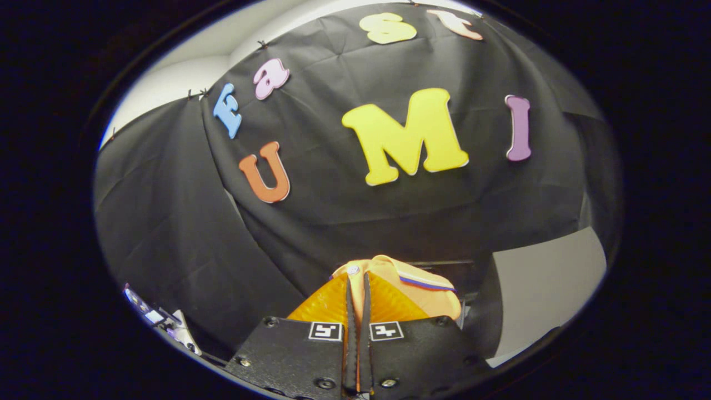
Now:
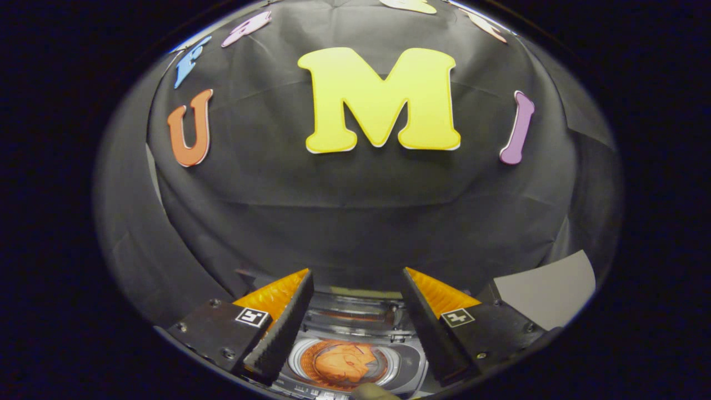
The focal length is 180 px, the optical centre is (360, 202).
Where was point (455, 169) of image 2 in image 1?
[472, 175]
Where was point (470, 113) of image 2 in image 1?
[472, 130]
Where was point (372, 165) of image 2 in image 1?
[411, 186]
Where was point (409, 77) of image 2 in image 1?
[420, 120]
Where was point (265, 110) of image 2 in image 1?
[329, 159]
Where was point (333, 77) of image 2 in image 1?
[371, 132]
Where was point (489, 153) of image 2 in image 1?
[497, 158]
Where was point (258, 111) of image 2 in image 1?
[324, 160]
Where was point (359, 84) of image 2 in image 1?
[388, 133]
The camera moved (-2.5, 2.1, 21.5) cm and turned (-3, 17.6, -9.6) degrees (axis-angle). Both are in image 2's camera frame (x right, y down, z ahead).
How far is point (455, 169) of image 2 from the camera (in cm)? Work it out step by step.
Same point in image 1: (472, 175)
Lens distortion: too large to triangulate
Estimated depth: about 40.7 cm
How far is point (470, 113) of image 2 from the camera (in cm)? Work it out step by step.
Same point in image 1: (472, 130)
Lens distortion: too large to triangulate
Estimated depth: about 32.2 cm
